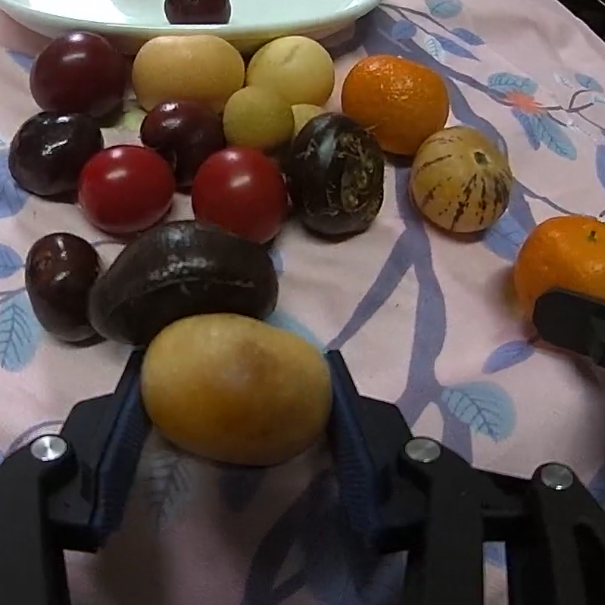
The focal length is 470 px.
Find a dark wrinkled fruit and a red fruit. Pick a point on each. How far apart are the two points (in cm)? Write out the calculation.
Dark wrinkled fruit: at (337, 163), depth ≈ 14.2 cm
Red fruit: at (126, 183), depth ≈ 14.5 cm
Offset in the image plane ≈ 6.7 cm
Depth offset = 14.5 - 14.2 = 0.3 cm
Distance = √(offset in the image plane² + depth offset²) = √(6.7² + 0.3²) = 6.7 cm
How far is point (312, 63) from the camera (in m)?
0.180
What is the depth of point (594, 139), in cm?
21.8
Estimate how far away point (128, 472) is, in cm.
8.5
